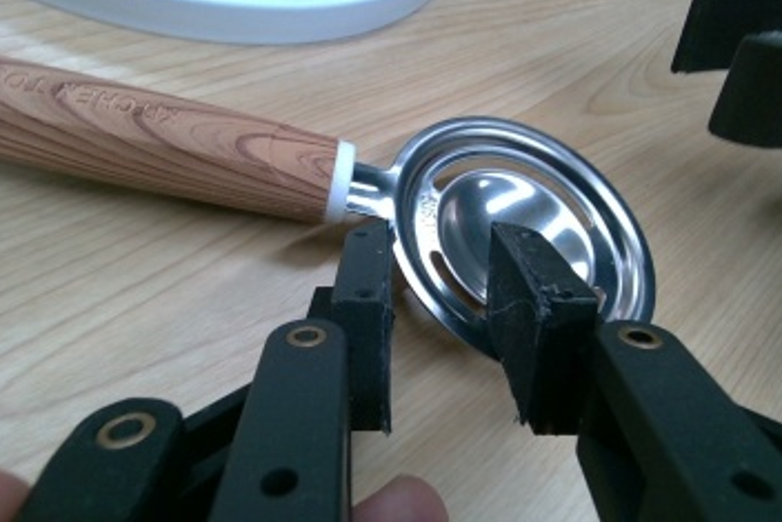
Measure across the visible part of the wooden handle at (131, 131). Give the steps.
Real size ~ 1.9 cm
Edges: (120, 183), (141, 90)
Apparent size = sqrt((141 - 120)**2 + (183 - 90)**2) = 95 px
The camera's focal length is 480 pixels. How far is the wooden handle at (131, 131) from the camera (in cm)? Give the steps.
Depth = focal length * real size / apparent size = 480 * 1.9 / 95 = 9.6 cm
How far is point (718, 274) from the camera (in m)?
0.155
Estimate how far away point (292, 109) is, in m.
0.131
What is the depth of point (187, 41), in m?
0.130
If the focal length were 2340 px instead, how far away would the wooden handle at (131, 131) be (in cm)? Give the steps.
Depth = focal length * real size / apparent size = 2340 * 1.9 / 95 = 46.8 cm
